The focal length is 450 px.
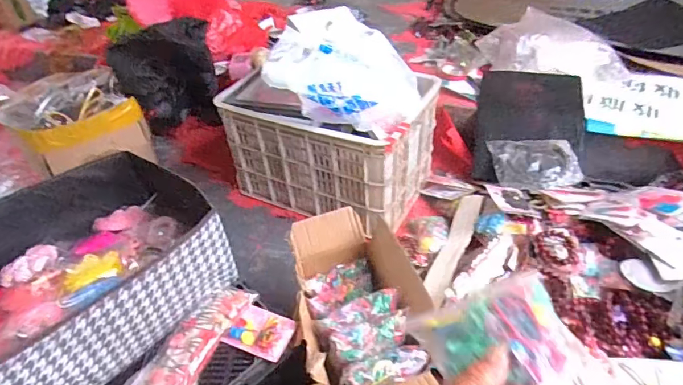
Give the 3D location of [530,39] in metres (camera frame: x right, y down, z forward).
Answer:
(0.580, -0.469, 1.392)

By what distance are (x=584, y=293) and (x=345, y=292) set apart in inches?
18.53

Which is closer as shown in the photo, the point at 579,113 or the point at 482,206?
the point at 482,206

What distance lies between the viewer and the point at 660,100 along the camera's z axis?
1314 mm

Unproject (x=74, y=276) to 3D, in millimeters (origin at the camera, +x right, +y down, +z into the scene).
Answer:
(-440, 138, 748)

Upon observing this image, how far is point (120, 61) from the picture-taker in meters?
1.262

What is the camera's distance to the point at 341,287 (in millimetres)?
883

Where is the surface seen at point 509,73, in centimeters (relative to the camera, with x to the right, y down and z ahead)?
(53.2, -37.7, 143.5)

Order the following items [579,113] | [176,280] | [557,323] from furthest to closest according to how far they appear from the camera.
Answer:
[579,113] > [176,280] > [557,323]

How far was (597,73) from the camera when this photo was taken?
54.93 inches

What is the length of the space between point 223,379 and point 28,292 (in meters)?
0.347

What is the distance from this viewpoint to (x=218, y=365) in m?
0.723

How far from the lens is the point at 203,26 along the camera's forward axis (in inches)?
55.46

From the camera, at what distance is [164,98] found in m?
1.390

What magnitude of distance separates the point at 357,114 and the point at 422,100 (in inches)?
8.87

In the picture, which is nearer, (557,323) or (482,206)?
(557,323)

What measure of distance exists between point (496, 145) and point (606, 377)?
0.647 meters

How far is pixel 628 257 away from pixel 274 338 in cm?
72.2

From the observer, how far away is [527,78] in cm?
140.0

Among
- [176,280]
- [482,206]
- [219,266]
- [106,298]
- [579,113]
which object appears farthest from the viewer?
[579,113]

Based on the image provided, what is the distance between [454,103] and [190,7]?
92.5 centimetres

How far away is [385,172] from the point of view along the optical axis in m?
1.049

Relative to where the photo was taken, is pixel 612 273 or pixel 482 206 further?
pixel 482 206
